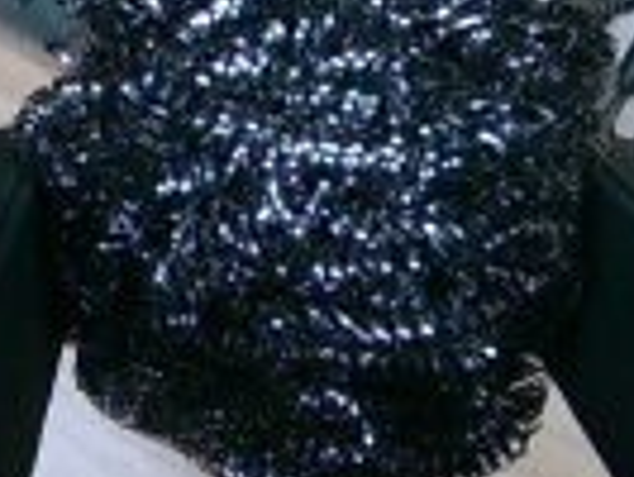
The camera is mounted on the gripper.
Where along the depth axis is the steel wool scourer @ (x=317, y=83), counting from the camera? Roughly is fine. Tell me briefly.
0.07 m.
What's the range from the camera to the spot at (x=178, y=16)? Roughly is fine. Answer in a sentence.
The camera is 0.07 m from the spot at (x=178, y=16).
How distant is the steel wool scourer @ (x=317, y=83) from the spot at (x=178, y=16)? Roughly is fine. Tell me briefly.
Close to 0.01 m.
